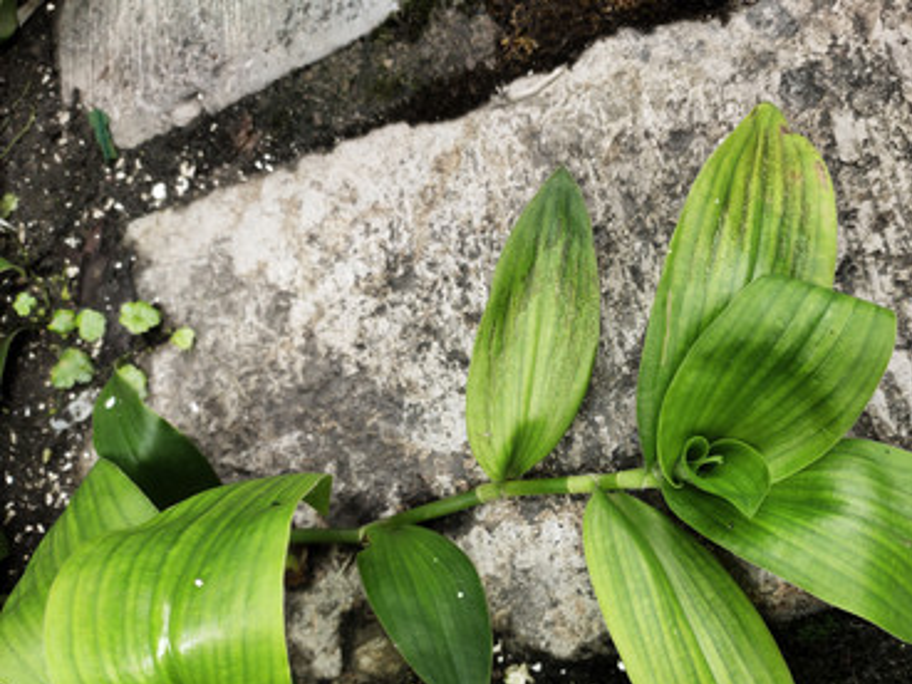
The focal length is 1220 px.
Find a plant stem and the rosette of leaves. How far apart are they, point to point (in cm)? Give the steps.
Plant stem: at (482, 499), depth ≈ 42.5 cm
Rosette of leaves: at (764, 479), depth ≈ 37.1 cm
Offset across the image ≈ 9.2 cm
Depth offset = 42.5 - 37.1 = 5.4 cm
Distance = √(offset across the image² + depth offset²) = √(9.2² + 5.4²) = 10.7 cm
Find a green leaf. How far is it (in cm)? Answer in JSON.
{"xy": [702, 672], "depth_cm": 38.4}
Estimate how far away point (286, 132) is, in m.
0.487
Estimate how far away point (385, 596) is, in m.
0.414
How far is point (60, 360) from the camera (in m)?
0.501
